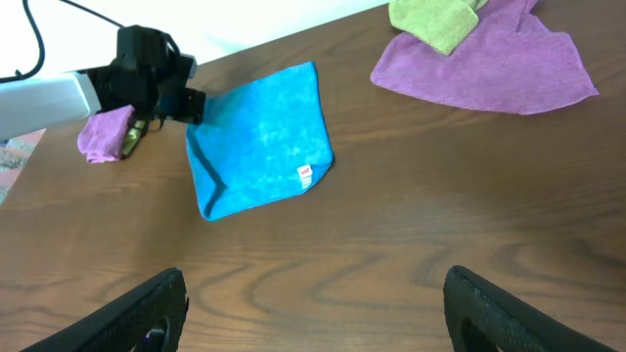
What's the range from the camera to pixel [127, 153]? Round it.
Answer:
approx. 28 in
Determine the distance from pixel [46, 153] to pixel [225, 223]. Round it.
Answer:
approx. 28 in
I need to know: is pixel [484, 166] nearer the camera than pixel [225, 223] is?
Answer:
yes
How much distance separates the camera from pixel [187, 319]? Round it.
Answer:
approx. 18 in
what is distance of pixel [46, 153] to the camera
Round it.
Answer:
approx. 35 in
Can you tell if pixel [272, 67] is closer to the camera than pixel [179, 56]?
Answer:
no
